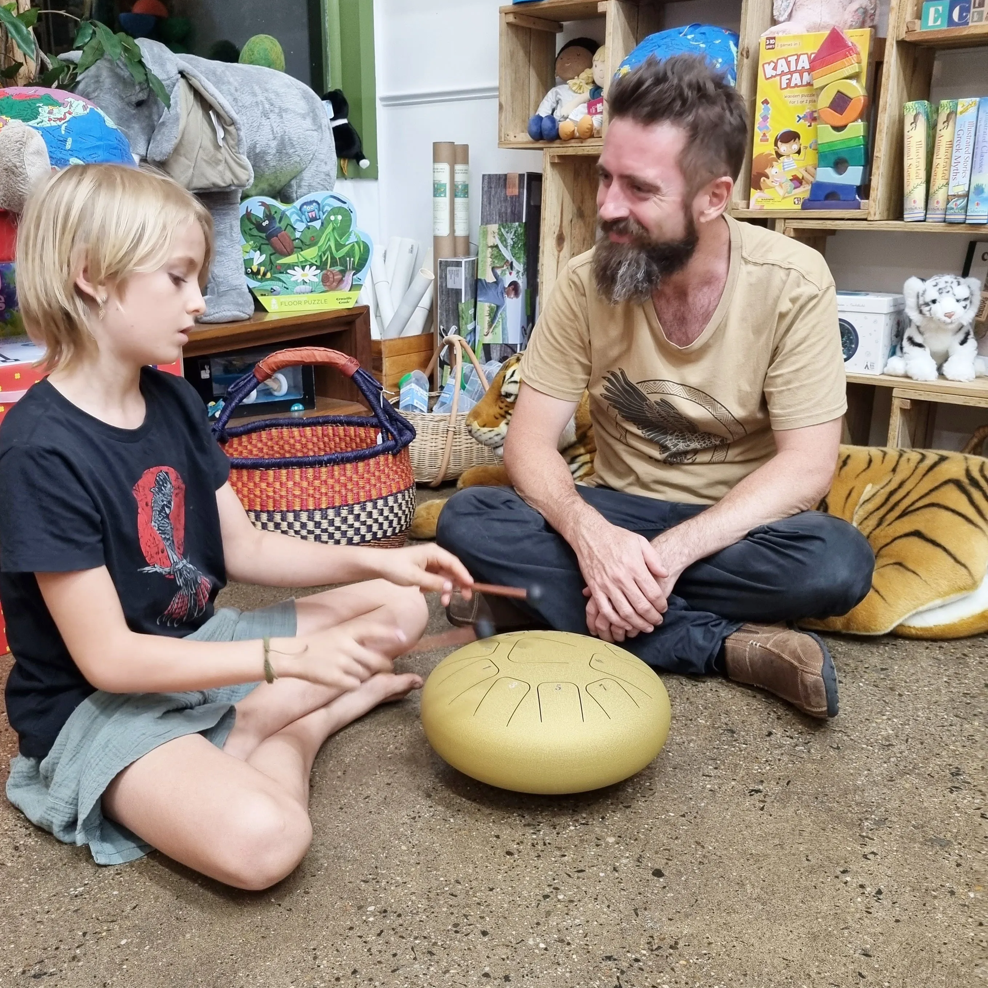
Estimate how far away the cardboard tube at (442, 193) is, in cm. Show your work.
Opposite edges: (443, 142), (443, 257)
True size ≈ 33.7 cm
Size in the image = 257 - 142 = 115 px
Focal length ≈ 1000 px
Distance from the camera = focal length * true size / size in the image = 1000 * 33.7 / 115 = 293.0 cm
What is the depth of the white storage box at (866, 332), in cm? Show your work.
Opposite edges: (872, 292), (872, 374)
True size ≈ 18.7 cm
Size in the image = 374 - 292 = 82 px
Distance from the camera = focal length * true size / size in the image = 1000 * 18.7 / 82 = 228.0 cm
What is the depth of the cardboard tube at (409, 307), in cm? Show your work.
Opposite edges: (430, 269), (387, 338)
True size ≈ 24.8 cm
Size in the image = sqrt((430 - 387)^2 + (338 - 269)^2) = 81 px
Distance from the camera = focal length * true size / size in the image = 1000 * 24.8 / 81 = 306.2 cm
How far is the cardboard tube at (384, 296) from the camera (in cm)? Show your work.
Opposite edges: (374, 247), (387, 336)
True size ≈ 27.7 cm
Size in the image = sqrt((387 - 374)^2 + (336 - 247)^2) = 90 px
Distance from the camera = focal length * true size / size in the image = 1000 * 27.7 / 90 = 307.8 cm
